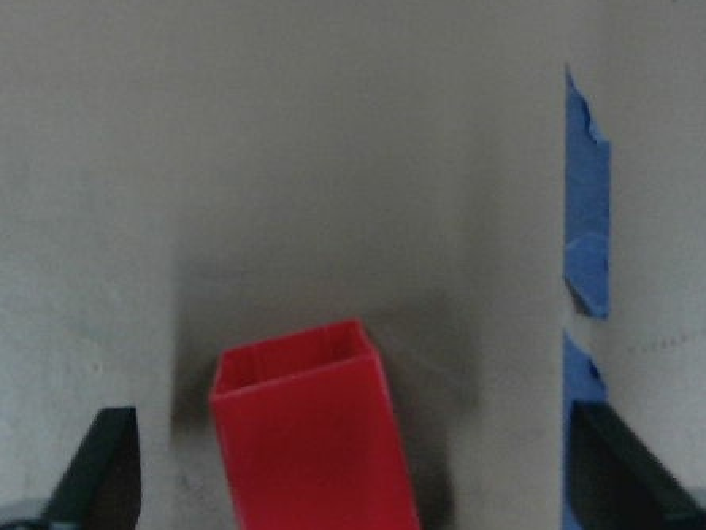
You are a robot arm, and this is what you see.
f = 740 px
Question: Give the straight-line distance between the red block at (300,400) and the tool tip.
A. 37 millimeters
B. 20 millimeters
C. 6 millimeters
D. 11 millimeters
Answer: A

